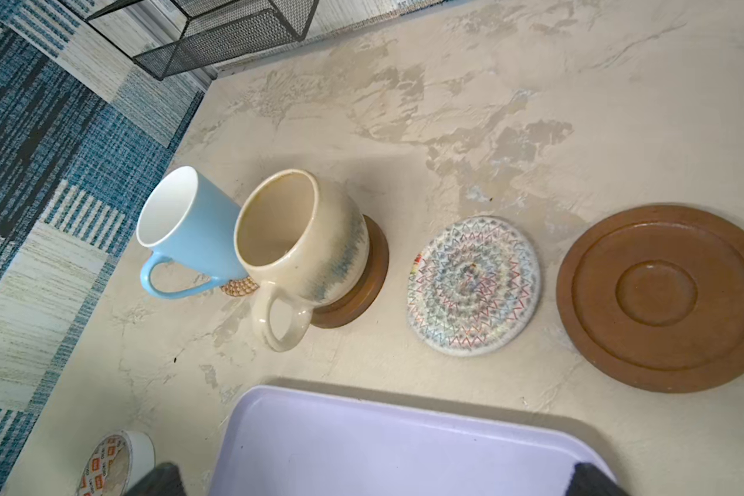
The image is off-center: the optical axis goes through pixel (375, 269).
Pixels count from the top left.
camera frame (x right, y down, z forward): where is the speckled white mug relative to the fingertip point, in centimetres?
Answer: (-5.7, -5.9, 19.3)
